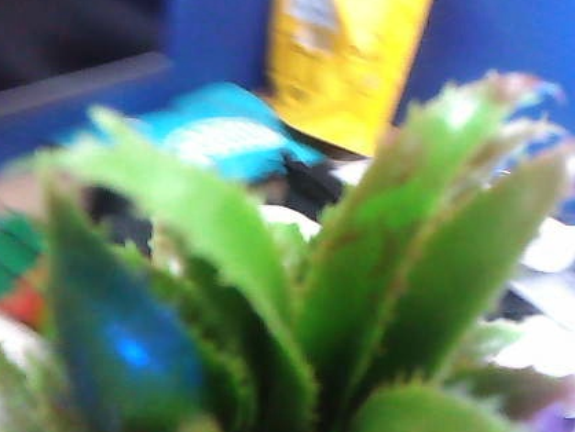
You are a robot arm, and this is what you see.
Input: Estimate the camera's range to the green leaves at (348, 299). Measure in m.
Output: 0.090
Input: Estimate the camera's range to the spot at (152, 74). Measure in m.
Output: 0.457
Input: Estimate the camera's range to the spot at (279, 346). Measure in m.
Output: 0.090
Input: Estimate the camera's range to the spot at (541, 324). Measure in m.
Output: 0.504
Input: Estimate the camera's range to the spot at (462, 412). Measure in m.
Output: 0.077
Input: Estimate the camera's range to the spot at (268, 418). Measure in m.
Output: 0.096
